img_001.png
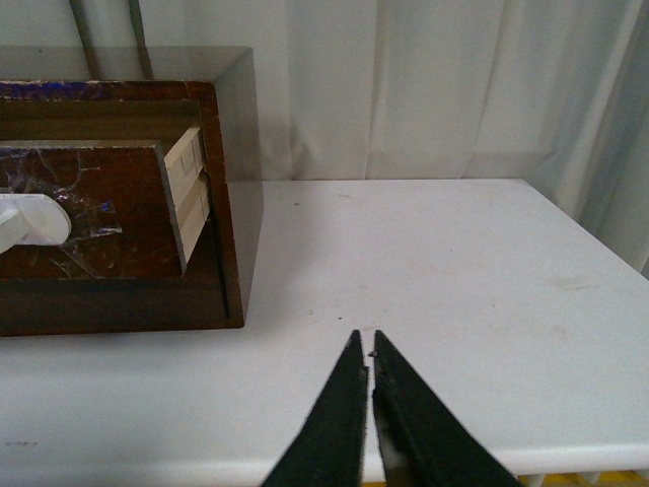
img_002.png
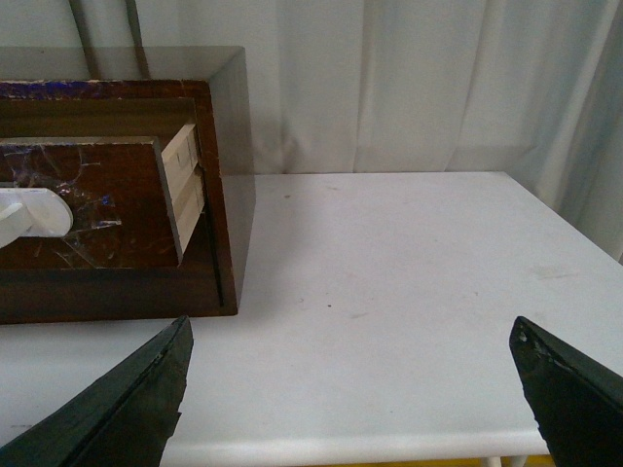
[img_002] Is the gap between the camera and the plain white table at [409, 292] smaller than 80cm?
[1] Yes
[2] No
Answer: [1]
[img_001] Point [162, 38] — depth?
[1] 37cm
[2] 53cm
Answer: [2]
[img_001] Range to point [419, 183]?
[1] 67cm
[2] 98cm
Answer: [1]
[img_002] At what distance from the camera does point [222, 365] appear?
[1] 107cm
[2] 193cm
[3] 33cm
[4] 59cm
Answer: [3]
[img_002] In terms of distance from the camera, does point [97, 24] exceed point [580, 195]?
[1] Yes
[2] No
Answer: [2]
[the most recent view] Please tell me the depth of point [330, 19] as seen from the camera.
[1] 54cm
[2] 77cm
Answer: [1]
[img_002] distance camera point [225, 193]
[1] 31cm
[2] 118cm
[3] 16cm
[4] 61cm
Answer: [1]
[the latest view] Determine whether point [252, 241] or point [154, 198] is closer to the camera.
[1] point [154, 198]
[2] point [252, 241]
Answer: [1]
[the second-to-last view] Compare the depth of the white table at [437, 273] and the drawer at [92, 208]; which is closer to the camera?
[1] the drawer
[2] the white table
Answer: [1]
